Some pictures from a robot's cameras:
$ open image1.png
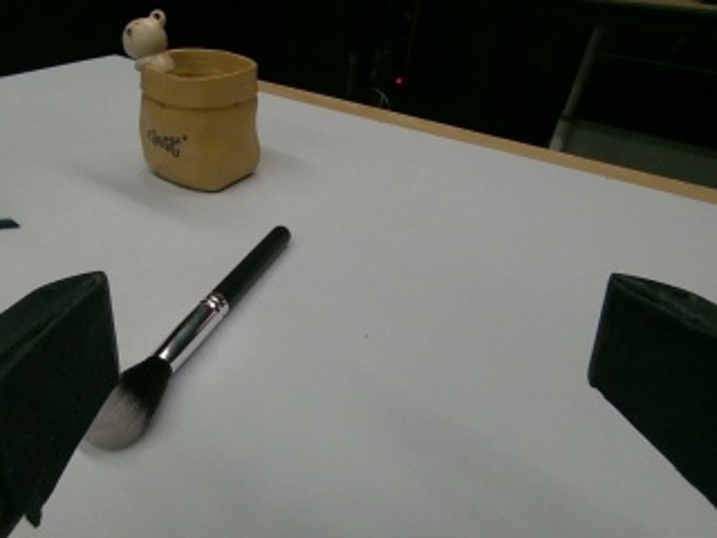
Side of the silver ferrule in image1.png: left.
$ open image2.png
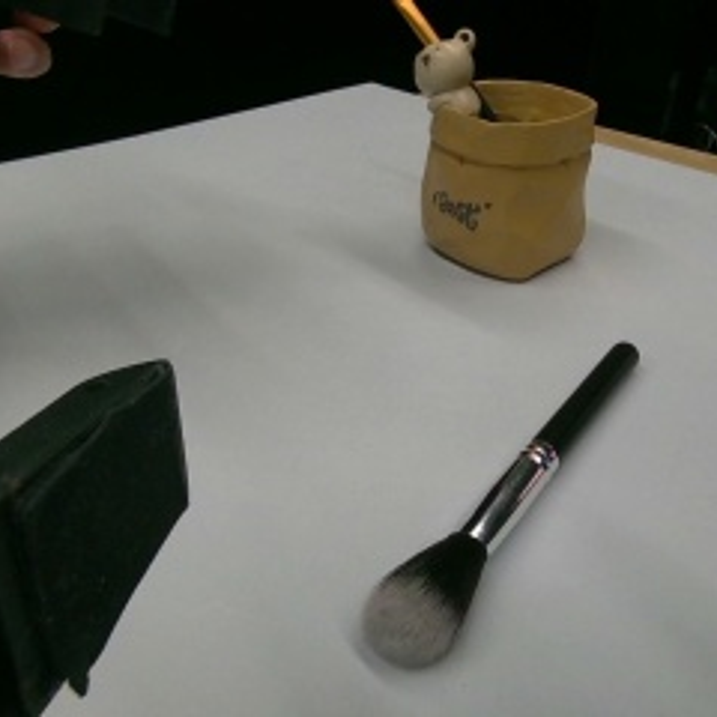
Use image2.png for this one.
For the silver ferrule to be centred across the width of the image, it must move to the left.
